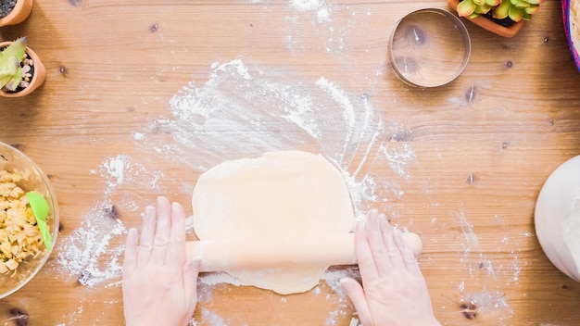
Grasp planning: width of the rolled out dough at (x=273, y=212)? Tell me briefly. Around 0.215 metres, I'd say.
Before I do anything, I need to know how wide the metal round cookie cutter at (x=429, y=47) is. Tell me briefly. About 0.107 metres.
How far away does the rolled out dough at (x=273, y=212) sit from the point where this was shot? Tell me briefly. About 1.007 metres.
